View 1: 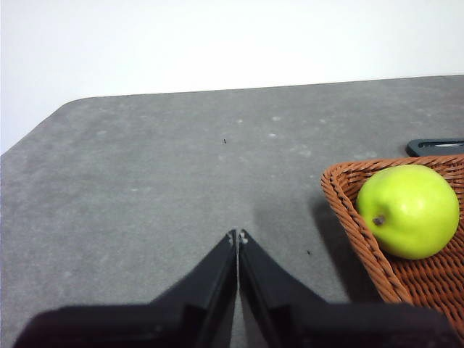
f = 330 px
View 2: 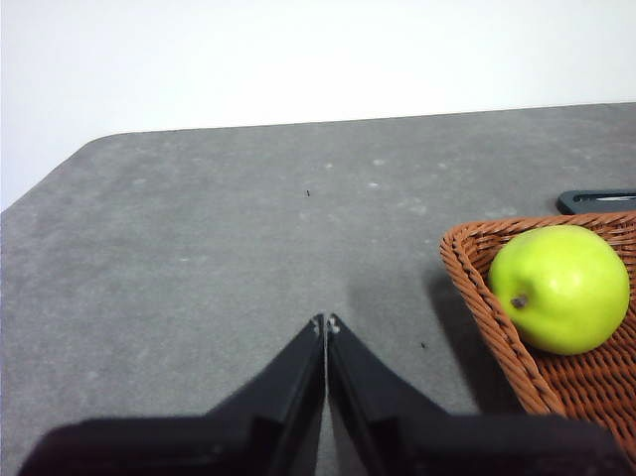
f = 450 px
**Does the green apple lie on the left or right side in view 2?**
Right

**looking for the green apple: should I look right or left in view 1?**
Right

